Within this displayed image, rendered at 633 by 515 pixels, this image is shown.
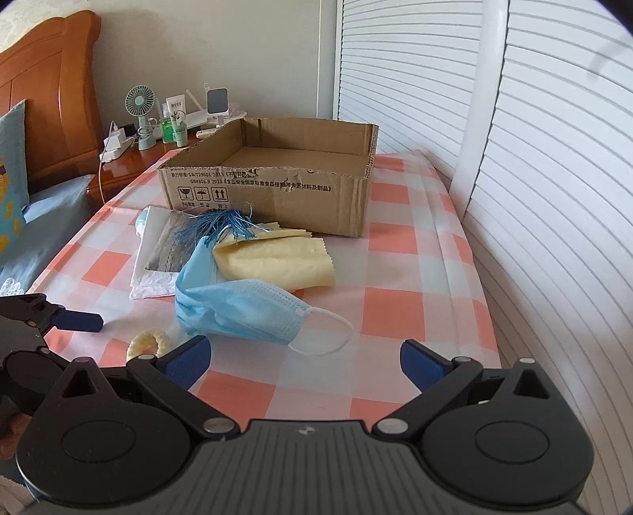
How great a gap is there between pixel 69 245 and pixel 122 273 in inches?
6.42

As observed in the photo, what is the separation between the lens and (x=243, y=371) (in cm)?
21.6

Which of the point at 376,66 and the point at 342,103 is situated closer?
the point at 376,66

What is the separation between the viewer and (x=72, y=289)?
27.8 cm

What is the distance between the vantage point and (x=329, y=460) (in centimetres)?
4.7

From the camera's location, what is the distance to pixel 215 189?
32.0 centimetres

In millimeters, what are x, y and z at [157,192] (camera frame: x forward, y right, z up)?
(435, -249, 130)

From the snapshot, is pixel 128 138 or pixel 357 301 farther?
pixel 128 138

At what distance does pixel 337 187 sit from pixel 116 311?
26.1 centimetres

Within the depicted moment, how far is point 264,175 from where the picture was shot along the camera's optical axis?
296 millimetres

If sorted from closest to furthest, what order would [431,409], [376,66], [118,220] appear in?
[431,409]
[118,220]
[376,66]

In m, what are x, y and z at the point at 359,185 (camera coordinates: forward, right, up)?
(0.283, 0.051, 0.084)

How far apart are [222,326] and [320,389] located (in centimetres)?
8.4

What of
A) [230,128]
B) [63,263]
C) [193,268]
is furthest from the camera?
[230,128]

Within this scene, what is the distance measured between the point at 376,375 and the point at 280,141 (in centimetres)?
44.7

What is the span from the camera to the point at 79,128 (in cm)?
64.1

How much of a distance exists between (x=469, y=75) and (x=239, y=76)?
2.693ft

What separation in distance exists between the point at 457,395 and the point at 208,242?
24.1 cm

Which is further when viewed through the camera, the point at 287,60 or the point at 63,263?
the point at 287,60

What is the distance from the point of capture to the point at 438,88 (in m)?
0.444

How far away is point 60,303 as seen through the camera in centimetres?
26.1

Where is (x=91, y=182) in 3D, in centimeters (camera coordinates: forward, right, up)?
(63.1, -59.5, 24.4)

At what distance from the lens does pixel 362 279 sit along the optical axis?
0.287m
